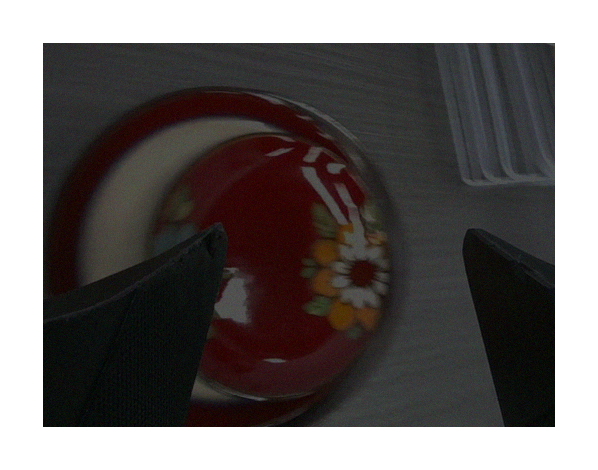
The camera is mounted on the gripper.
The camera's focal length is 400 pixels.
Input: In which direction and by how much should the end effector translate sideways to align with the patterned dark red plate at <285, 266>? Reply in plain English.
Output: 42 mm to the left.
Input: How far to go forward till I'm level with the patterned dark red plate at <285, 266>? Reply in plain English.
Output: Estimated 40 mm.
